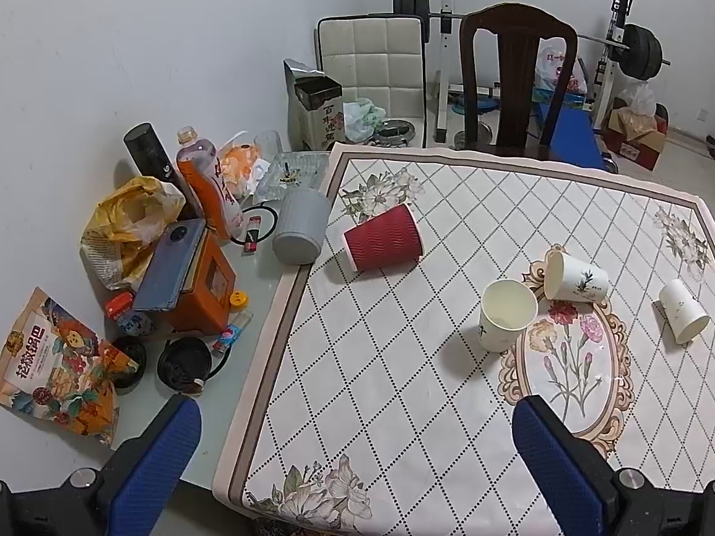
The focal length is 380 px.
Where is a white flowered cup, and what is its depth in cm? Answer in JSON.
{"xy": [569, 278], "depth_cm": 48.7}
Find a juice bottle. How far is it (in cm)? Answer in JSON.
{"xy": [197, 161], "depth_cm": 54.8}
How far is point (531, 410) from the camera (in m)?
0.097
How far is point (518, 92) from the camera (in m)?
1.140
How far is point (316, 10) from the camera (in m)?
1.221
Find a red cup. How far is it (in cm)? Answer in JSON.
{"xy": [387, 239], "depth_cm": 55.9}
